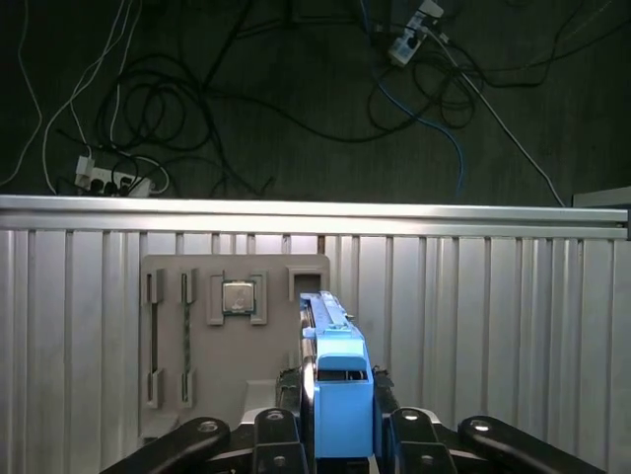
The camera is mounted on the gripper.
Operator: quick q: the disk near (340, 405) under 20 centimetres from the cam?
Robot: yes
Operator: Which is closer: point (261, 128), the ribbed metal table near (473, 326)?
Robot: ribbed metal table near (473, 326)
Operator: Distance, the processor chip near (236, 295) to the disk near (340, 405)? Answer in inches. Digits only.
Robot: 12
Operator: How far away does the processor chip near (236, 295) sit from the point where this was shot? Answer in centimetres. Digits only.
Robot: 42
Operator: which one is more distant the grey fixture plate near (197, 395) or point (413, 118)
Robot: point (413, 118)
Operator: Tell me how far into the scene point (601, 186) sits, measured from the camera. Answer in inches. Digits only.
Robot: 53
